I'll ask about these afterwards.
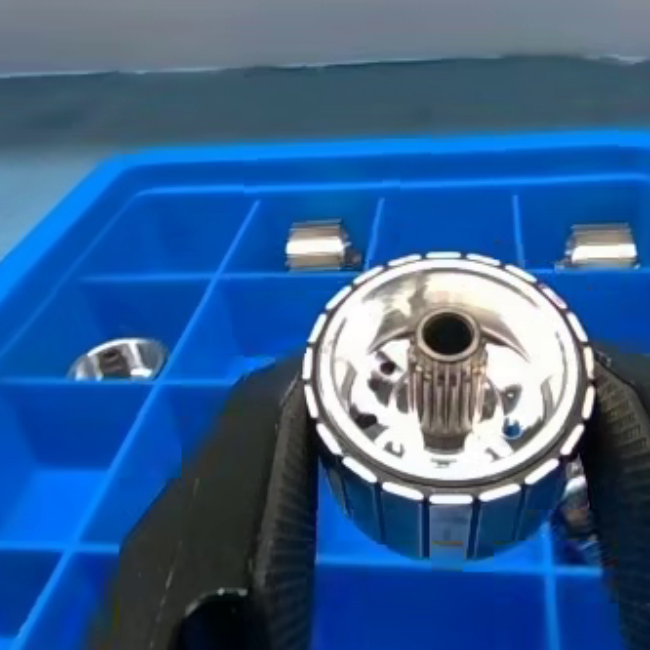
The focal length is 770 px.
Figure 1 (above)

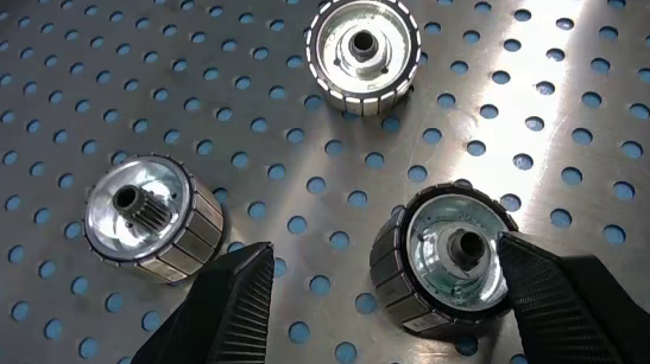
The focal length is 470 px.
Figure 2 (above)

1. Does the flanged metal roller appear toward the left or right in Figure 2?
Left.
